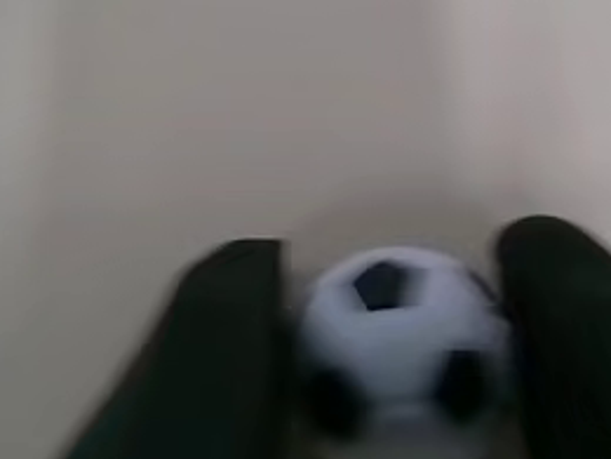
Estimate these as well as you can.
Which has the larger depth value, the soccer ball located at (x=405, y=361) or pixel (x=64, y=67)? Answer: Pixel (x=64, y=67).
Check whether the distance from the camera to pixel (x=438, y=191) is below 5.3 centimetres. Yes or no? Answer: No.
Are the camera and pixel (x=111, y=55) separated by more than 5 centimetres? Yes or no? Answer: Yes.
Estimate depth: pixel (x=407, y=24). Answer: The camera is 11.5 centimetres from pixel (x=407, y=24).
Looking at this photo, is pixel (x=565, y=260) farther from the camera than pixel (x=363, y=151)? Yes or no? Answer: No.
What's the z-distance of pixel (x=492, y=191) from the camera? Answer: Roughly 10.7 centimetres.
